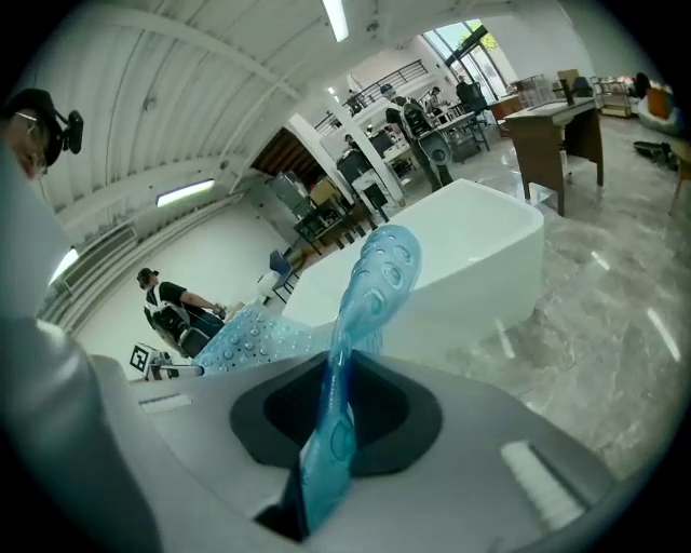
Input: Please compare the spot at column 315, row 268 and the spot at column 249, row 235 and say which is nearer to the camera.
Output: the spot at column 315, row 268
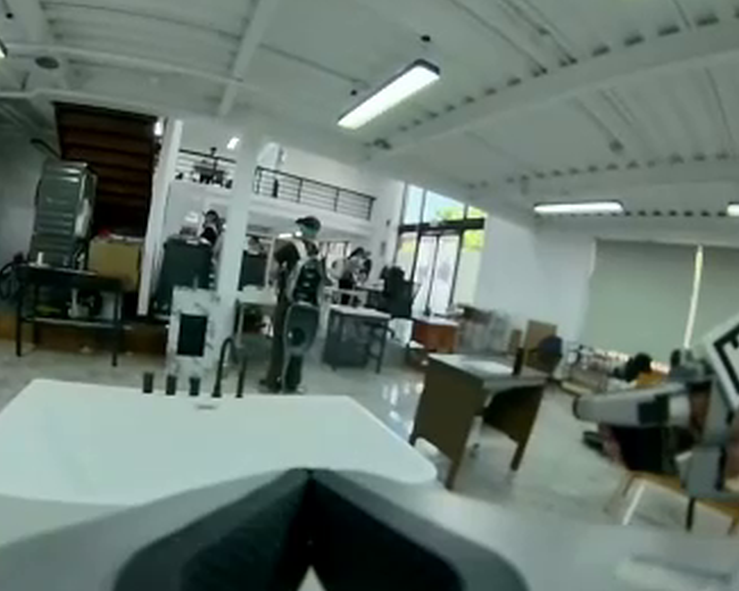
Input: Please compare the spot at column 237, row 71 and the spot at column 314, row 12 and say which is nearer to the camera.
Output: the spot at column 314, row 12
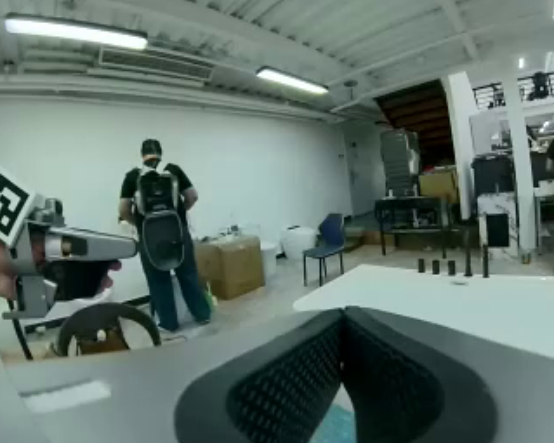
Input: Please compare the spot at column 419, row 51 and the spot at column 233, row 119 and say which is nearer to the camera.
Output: the spot at column 419, row 51
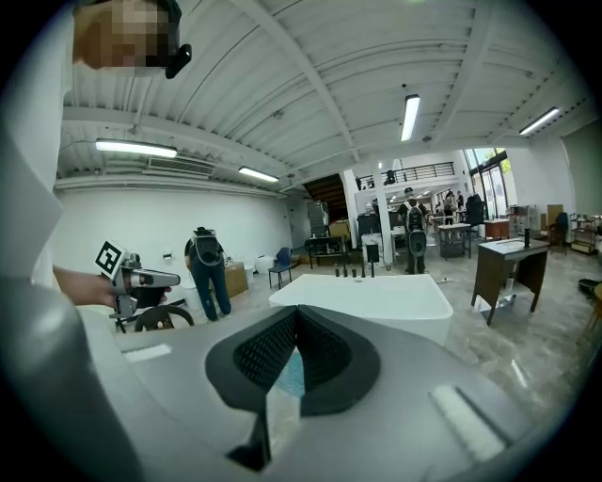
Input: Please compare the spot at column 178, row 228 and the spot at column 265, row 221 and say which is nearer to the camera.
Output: the spot at column 178, row 228
